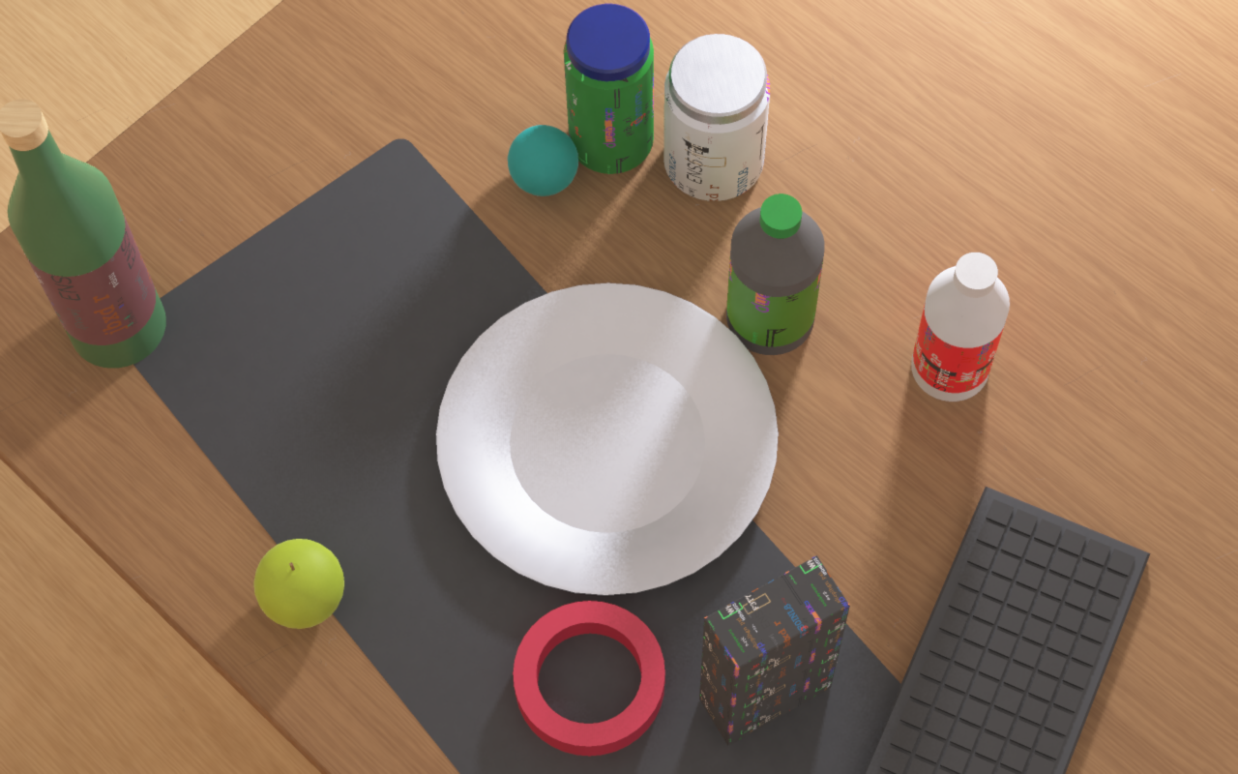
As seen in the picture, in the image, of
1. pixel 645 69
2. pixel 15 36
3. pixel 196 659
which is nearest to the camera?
pixel 645 69

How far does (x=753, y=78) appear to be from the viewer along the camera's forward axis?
1.69 m

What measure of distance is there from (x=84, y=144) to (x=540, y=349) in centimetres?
100.8

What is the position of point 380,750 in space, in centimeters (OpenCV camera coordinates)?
(-17.1, 26.1, 159.4)

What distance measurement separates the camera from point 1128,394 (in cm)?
170.8

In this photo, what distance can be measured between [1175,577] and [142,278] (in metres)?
0.80

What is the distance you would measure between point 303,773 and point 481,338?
26.86 inches

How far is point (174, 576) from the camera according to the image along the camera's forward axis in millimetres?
1654

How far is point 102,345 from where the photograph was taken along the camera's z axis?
5.558 feet

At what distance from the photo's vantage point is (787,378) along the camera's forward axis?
171.8 cm

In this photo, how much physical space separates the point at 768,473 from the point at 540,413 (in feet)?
0.60

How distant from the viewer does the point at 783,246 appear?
1.61 meters

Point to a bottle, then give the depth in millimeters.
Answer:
(960,329), 1607 millimeters

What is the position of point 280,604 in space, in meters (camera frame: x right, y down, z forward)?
(-0.242, 0.156, 1.589)

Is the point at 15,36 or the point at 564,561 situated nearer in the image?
the point at 564,561

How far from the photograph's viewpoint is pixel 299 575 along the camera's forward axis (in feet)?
5.21

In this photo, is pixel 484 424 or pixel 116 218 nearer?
pixel 116 218

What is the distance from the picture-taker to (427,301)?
1.75 m
